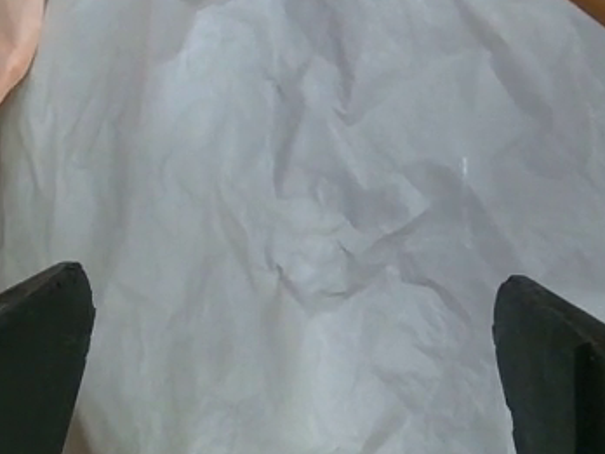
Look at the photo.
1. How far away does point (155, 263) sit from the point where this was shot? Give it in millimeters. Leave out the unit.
289
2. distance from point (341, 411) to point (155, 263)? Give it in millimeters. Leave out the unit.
90
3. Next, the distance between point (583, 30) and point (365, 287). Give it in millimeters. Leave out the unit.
105
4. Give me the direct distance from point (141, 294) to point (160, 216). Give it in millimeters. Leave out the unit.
33
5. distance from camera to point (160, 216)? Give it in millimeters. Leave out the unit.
286
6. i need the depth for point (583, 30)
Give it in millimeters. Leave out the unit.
211
